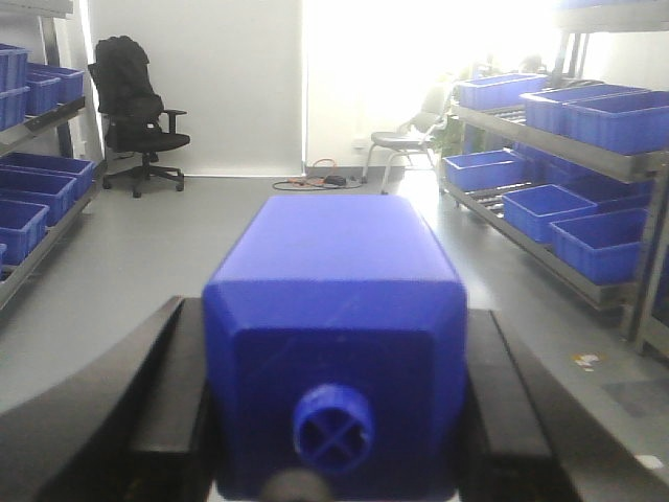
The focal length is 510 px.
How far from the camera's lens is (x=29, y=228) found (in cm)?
210.7

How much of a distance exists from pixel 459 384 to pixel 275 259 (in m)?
0.04

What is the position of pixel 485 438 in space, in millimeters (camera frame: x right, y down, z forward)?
(22, 28, 69)

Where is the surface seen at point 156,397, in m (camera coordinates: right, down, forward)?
(-0.025, 0.026, 0.080)

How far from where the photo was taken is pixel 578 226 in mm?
2299

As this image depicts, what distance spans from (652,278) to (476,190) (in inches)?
55.15

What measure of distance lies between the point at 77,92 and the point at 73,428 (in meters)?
3.28

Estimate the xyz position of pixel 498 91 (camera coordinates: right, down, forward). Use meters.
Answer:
(1.039, -0.801, 3.054)

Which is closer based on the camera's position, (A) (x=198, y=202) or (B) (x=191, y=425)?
(B) (x=191, y=425)

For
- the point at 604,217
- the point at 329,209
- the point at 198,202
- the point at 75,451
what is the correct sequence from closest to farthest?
1. the point at 75,451
2. the point at 329,209
3. the point at 604,217
4. the point at 198,202

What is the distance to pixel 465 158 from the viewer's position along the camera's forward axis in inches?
134.39

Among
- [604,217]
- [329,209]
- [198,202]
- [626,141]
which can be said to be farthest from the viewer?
[198,202]

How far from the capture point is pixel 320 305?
2.94 inches

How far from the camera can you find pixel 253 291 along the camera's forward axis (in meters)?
0.08

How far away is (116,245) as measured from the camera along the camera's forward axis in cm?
281.7

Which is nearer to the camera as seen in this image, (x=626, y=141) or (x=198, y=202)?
(x=626, y=141)

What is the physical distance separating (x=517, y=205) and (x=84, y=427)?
2.68m

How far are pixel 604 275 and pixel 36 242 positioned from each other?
2345mm

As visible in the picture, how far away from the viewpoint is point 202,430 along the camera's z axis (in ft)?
0.25

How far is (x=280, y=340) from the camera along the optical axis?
0.236 ft

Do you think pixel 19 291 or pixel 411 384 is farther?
pixel 19 291

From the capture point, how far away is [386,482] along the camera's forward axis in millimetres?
79

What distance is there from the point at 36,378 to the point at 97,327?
1.065 ft
